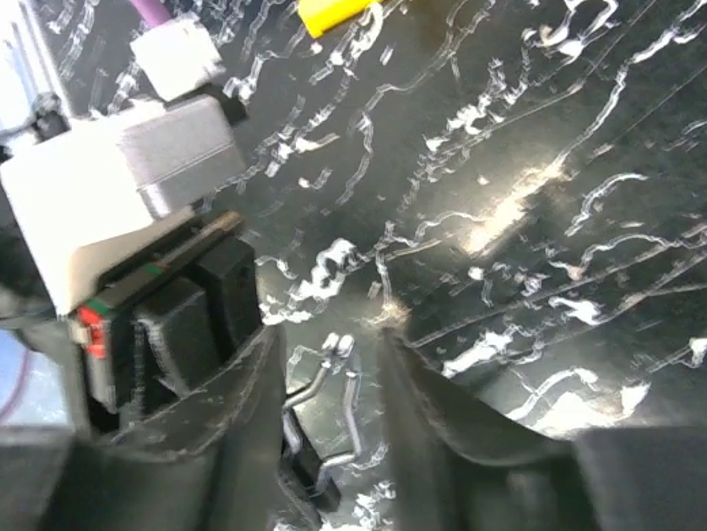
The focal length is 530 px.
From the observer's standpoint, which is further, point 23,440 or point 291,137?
point 291,137

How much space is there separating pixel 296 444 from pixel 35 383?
506 millimetres

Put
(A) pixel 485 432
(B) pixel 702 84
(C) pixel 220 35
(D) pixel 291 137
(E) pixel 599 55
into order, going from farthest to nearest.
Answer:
(C) pixel 220 35 > (D) pixel 291 137 > (E) pixel 599 55 > (B) pixel 702 84 > (A) pixel 485 432

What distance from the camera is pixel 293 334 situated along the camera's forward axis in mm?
355

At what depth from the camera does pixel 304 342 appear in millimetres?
349

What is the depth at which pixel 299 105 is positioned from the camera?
36.2cm

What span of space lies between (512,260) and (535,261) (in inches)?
0.46

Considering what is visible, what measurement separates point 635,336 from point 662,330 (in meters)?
0.011

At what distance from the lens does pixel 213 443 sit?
0.228ft

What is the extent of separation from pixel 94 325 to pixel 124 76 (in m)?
0.424

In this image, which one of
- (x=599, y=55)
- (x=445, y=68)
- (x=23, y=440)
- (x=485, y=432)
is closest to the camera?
(x=23, y=440)

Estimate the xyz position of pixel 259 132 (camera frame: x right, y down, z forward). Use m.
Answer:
(-0.068, -0.097, 0.385)

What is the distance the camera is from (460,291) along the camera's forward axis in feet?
0.935

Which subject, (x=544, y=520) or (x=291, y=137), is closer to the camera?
(x=544, y=520)

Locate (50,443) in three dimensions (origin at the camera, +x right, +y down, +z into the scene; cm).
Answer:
(-1.9, 1.1, 3.3)

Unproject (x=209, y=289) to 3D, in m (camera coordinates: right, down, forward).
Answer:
(-0.051, 0.009, 0.186)

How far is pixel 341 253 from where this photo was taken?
0.334 meters

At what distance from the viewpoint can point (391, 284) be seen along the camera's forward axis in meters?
0.311

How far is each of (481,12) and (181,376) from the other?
0.240m

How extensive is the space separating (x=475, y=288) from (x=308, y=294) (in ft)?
0.382

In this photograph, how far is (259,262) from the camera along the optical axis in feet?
1.242

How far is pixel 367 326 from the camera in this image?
320 millimetres

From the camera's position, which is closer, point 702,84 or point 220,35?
point 702,84
